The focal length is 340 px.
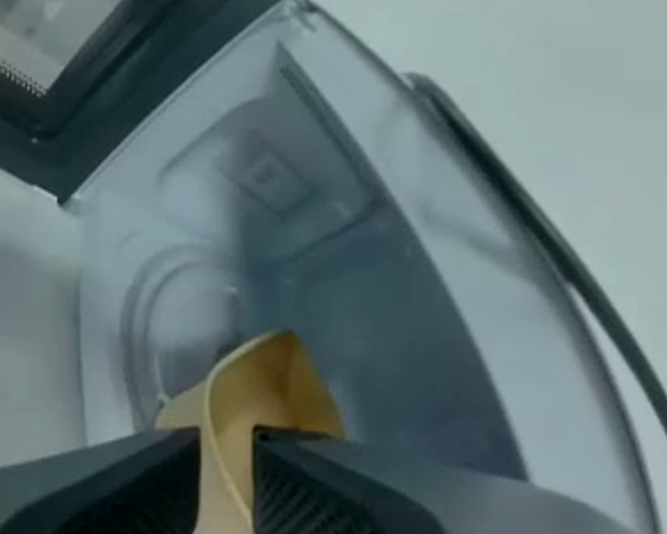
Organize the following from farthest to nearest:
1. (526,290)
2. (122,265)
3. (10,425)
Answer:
1. (122,265)
2. (10,425)
3. (526,290)

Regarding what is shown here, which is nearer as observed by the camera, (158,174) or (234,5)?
(234,5)

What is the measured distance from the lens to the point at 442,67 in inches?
17.44

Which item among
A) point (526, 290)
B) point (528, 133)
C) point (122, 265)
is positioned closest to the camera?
point (526, 290)

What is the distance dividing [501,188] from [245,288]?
1.021 ft

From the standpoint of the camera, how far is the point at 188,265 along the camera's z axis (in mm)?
296

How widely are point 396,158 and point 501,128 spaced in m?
0.362

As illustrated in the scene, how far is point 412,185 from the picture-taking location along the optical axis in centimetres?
13.8

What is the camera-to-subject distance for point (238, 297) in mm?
358

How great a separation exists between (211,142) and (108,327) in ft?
0.549

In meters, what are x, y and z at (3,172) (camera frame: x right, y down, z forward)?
(-0.244, -0.075, 0.177)

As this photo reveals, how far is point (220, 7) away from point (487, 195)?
177 mm

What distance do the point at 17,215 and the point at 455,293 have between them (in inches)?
11.11

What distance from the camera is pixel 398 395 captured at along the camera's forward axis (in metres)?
0.386

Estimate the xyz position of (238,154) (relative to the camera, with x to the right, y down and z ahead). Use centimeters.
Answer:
(-8.2, -10.4, 29.5)

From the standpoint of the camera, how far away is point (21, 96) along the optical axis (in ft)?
0.506

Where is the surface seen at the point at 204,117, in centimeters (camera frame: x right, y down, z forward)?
(-8.6, -10.7, 21.9)

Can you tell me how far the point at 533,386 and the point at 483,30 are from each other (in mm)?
512

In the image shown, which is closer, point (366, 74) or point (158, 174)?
point (366, 74)

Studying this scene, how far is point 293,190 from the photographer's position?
0.369 m

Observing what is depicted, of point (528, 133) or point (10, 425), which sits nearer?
point (10, 425)

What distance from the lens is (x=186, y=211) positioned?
0.292 m

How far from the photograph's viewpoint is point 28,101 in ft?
0.522
